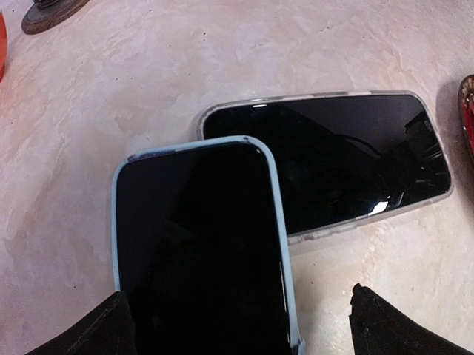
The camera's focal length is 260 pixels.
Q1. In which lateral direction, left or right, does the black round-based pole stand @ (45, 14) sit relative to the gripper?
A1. Left

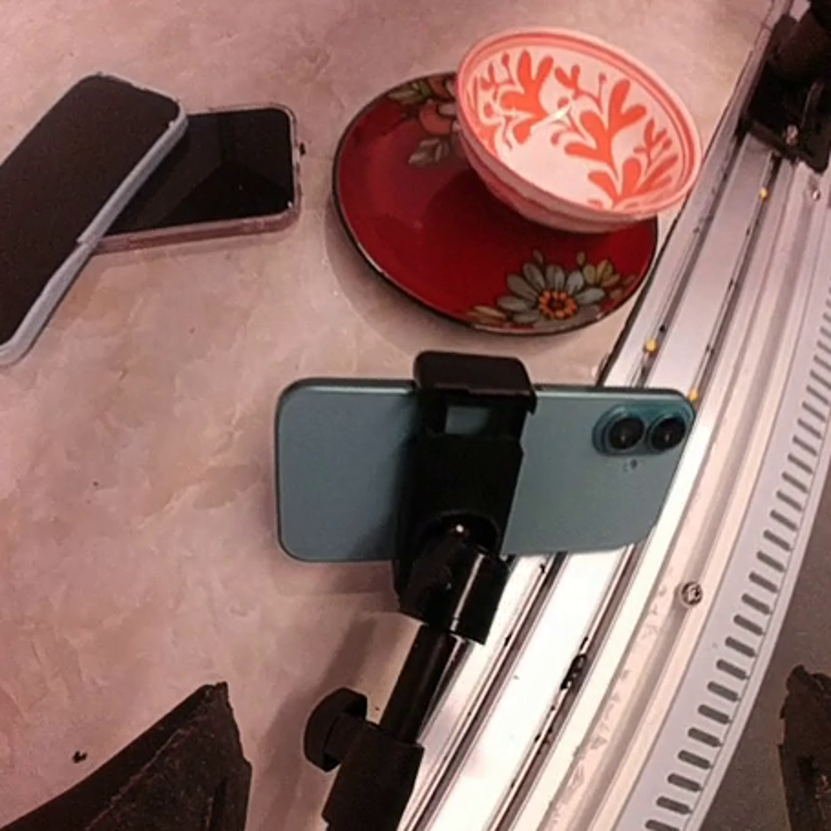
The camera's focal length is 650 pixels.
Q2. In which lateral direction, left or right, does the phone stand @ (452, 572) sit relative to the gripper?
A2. Left

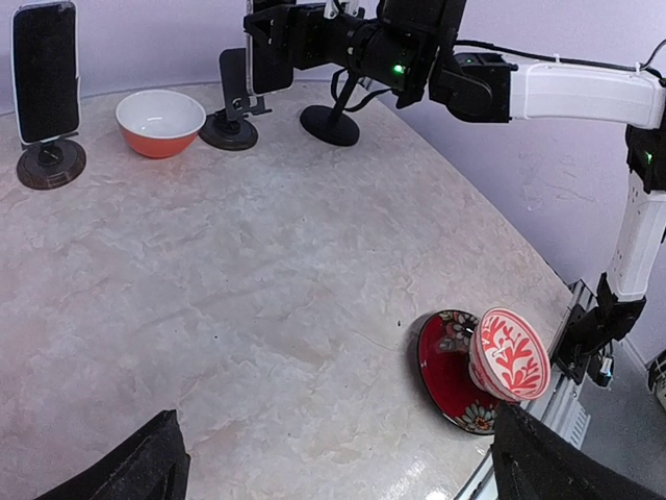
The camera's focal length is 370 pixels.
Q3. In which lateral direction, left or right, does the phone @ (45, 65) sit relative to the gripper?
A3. Left

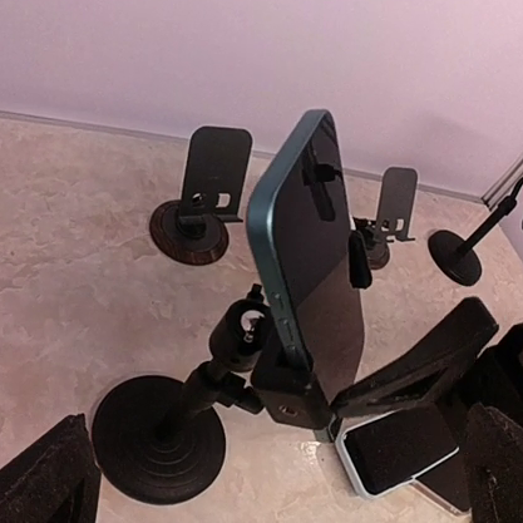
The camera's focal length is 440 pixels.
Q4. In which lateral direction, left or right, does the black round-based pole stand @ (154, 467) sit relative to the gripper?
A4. Left

